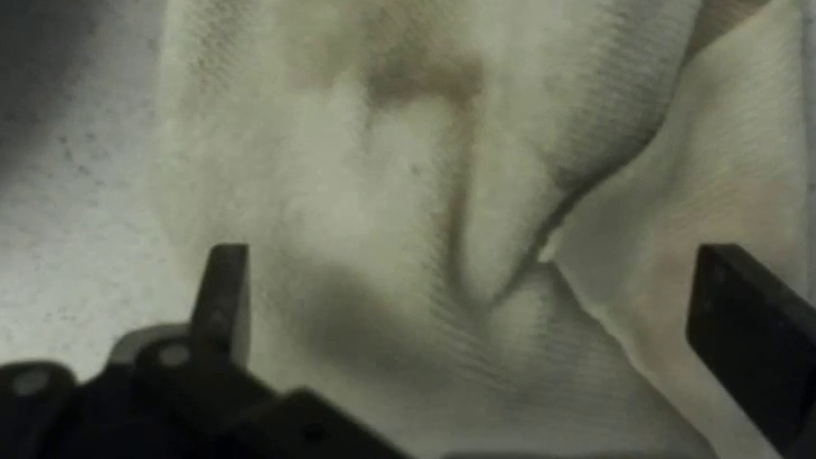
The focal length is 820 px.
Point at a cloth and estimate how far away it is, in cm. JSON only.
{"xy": [480, 56], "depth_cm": 17.2}
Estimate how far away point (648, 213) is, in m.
0.182
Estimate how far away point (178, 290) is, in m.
0.227
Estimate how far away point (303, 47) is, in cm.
17.7
